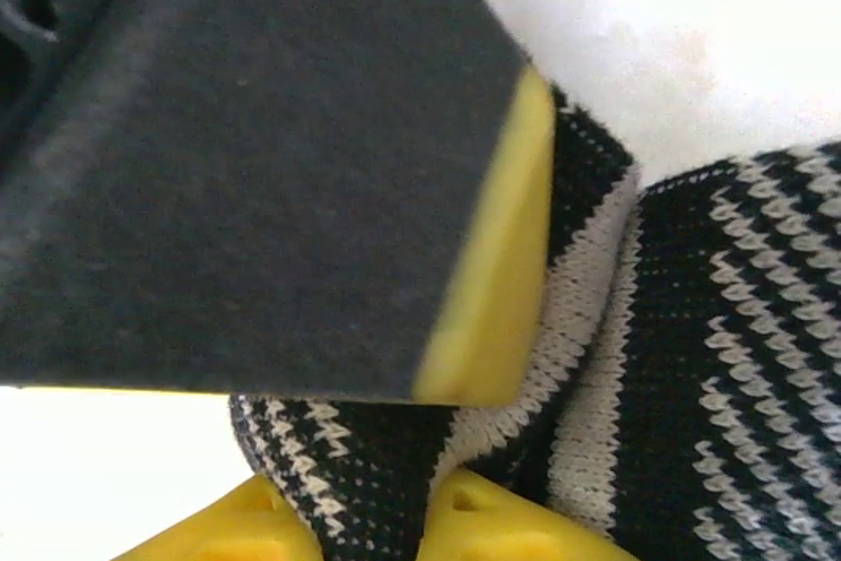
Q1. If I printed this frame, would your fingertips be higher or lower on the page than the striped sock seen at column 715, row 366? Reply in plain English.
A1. In the frame, the fingertips appear lower than the striped sock seen at column 715, row 366.

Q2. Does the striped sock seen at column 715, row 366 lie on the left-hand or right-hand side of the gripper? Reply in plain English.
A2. The striped sock seen at column 715, row 366 is positioned to the gripper's right.

